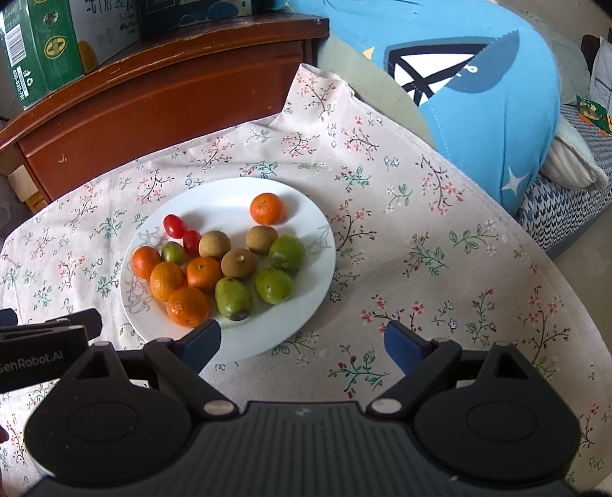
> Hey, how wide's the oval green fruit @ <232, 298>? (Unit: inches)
~1.1 in.
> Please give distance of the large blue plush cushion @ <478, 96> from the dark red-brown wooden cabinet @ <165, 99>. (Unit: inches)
~13.8 in.
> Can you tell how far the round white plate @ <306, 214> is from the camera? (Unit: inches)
~10.8 in.
